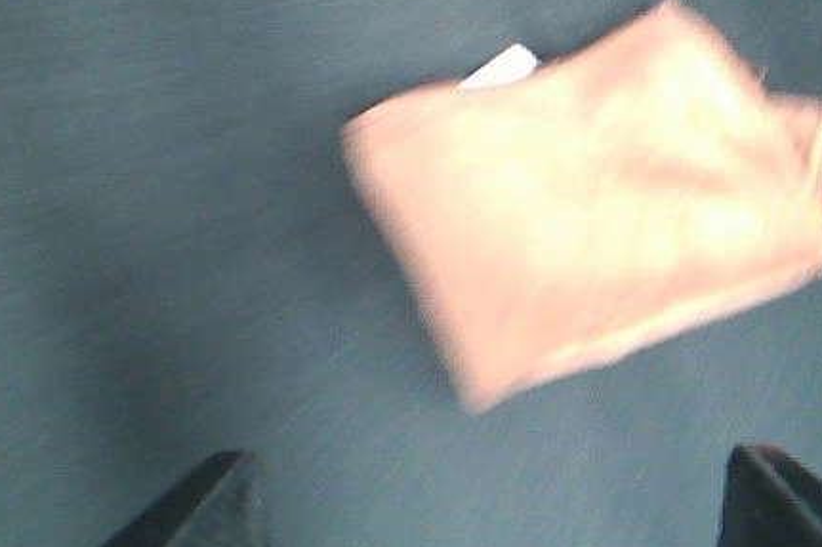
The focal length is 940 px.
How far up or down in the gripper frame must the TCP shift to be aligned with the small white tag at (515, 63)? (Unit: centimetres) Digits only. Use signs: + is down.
-1.2
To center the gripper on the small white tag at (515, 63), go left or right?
right
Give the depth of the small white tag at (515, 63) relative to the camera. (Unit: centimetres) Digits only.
40.2
